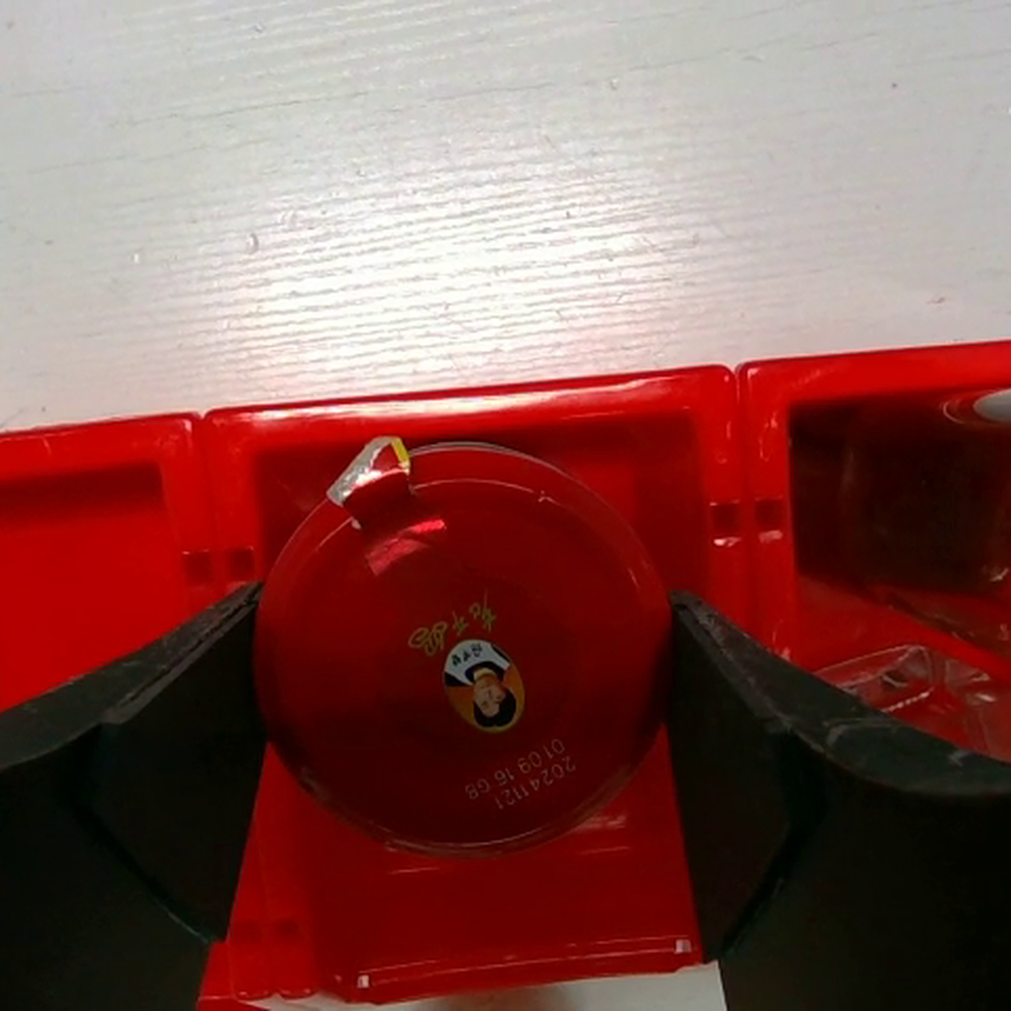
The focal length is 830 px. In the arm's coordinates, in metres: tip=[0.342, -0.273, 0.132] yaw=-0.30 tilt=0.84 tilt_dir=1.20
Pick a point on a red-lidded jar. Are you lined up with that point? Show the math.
Red-lidded jar: pixel (460, 645)
Going straight down, the gripper lands at: (470, 606)
Gap right in the picture ≈ -0.002 m
Gap up in the picture ≈ -0.002 m
Picture right, in the arm's axes = (cos(yaw), sin(yaw)) = (cos(-0.30), sin(-0.30)) = (0.955, -0.296)
Picture up, in the arm's axes = (-sin(yaw), cos(yaw)) = (0.296, 0.955)
Move = gap right · picture right + gap up · picture up = -0.002 · (0.955, -0.296) + (-0.002) · (0.296, 0.955) = (-0.003, -0.001) m
Target = tip + move = (0.342, -0.273) + (-0.003, -0.001) = (0.339, -0.274) m
Length of the move = √((-0.003)² + (-0.001)²) = 0.003 m
Lined up (within 0.02 m)? 0.003 < 0.02, so yes
